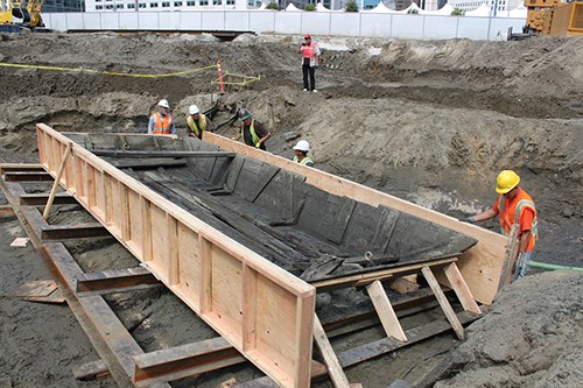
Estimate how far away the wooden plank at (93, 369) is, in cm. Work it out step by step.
Edge pixels: (73, 375), (107, 366)
Actual size ≈ 29.8 cm
Size in pixels = sqrt((107 - 73)^2 + (375 - 366)^2) = 35 px
Focal length ≈ 490 px
Distance = focal length * actual size / size in pixels = 490 * 29.8 / 35 = 417.2 cm
